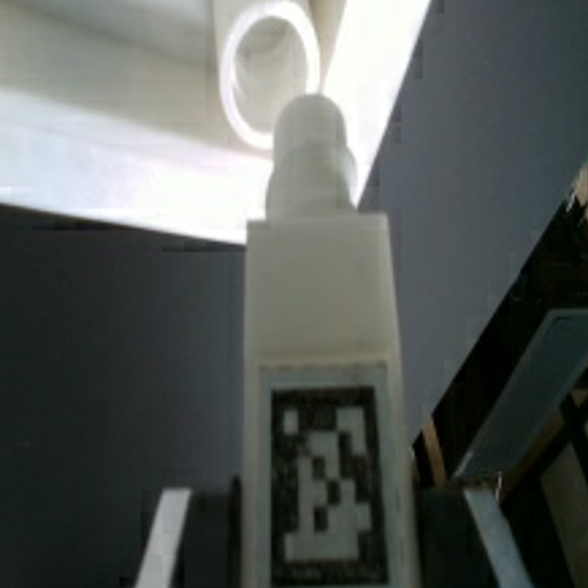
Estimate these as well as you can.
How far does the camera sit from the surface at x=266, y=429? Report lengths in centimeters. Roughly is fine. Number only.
8

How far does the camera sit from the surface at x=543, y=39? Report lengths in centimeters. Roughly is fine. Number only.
19

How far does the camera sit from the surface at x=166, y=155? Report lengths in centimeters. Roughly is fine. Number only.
15

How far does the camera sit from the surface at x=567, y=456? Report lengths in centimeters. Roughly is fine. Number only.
206

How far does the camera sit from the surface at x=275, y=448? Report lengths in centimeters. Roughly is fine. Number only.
8

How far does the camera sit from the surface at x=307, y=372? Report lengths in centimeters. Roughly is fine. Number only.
8

